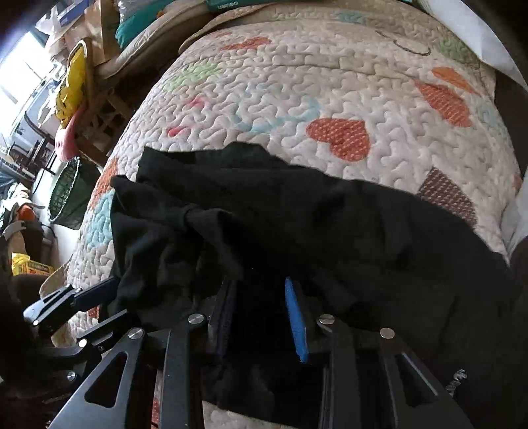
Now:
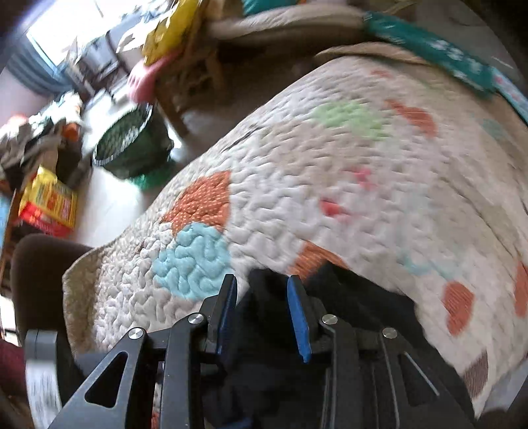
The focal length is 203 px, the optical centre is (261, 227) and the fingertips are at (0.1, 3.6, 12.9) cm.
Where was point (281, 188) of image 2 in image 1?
[144, 141]
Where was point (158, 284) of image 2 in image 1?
[89, 248]
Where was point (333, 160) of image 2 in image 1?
[176, 105]
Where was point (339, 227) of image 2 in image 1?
[182, 137]
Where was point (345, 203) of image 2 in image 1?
[183, 122]
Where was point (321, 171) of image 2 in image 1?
[167, 116]
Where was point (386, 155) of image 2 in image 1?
[217, 80]
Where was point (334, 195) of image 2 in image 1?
[176, 123]
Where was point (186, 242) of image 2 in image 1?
[99, 208]
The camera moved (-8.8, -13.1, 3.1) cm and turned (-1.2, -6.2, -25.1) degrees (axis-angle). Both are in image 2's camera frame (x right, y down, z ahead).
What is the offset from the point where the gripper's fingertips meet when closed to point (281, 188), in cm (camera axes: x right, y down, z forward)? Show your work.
Same point in image 1: (144, 141)
Lens distortion: too large to triangulate
Depth ≈ 20.0 cm
Right of the camera = (x - centre x) × depth / focal length = (281 - 261) × 20.0 / 203 = 2.0 cm
Down from the camera = (y - centre y) × depth / focal length = (188 - 227) × 20.0 / 203 = -3.8 cm
From the fingertips = (right, down, depth) - fingertips = (2.0, -3.8, 20.0) - (0.1, 3.6, 12.9) = (1.9, -7.4, 7.1) cm
Between the fingers? no
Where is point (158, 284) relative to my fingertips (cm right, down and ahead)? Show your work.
Same point in image 1: (89, 248)
Lens distortion: too large to triangulate
Depth ≈ 19.0 cm
Right of the camera ≈ -10.8 cm
Down from the camera ≈ 6.1 cm
From the fingertips = (right, down, depth) - fingertips = (-10.8, 6.1, 19.0) - (0.1, 3.6, 12.9) = (-10.9, 2.5, 6.1) cm
Between the fingers? no
